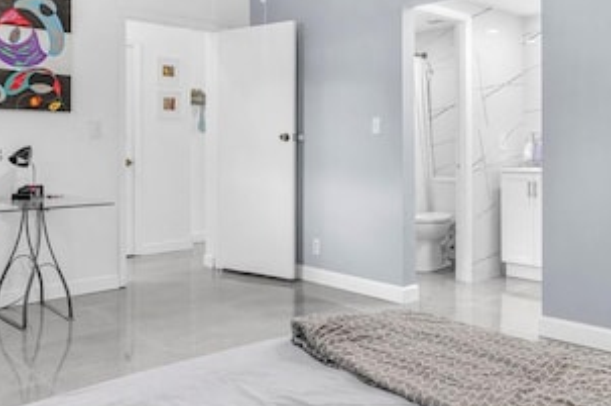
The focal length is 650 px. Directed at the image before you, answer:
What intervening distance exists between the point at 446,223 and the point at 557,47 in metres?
2.29

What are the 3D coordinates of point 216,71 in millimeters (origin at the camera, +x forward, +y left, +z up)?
(5617, 736, 1136)

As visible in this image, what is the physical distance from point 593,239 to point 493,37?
2454 mm

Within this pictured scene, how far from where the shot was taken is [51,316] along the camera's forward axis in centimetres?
441

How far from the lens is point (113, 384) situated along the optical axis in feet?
5.78

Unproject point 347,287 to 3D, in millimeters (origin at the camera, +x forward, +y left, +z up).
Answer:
(4910, -340, -627)

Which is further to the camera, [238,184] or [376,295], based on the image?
[238,184]

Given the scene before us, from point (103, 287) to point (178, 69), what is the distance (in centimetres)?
284

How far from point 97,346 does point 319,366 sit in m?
2.23

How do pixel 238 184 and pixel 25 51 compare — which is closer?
pixel 25 51

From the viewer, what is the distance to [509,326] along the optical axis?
378 cm

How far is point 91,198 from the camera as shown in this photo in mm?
4959

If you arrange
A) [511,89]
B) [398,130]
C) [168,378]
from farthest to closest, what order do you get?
[511,89] → [398,130] → [168,378]

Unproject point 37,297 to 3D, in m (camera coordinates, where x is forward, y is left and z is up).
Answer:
(4.79, 1.81, -0.63)

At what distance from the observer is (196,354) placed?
346 centimetres

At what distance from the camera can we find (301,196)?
5.31 metres

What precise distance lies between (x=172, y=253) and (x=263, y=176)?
2.02m

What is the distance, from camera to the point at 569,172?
3.37 metres

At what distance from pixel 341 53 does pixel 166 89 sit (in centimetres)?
273

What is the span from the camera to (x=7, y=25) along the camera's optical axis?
4.48m

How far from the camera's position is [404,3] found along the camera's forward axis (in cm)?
432

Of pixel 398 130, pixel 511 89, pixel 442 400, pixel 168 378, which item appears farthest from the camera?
pixel 511 89

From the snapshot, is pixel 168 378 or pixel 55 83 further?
pixel 55 83
